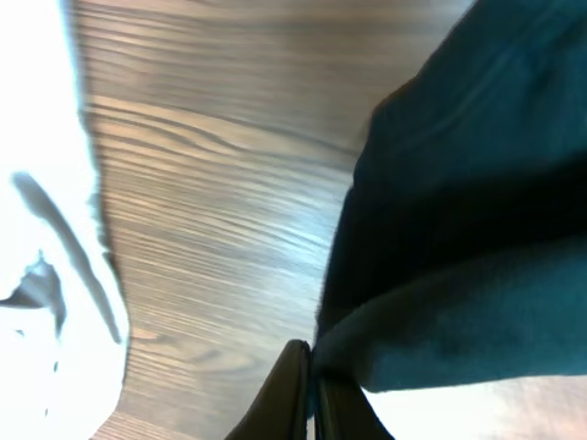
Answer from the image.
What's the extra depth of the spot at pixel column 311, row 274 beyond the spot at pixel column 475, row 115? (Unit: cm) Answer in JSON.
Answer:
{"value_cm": 6.1}
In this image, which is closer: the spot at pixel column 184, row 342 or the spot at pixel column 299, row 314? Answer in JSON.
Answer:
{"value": "spot at pixel column 299, row 314"}
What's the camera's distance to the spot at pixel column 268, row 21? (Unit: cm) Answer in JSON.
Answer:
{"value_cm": 15.9}
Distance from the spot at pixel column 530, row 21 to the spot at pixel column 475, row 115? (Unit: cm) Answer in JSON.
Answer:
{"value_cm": 3.7}
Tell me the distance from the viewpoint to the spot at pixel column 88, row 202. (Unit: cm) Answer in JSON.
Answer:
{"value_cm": 21.7}
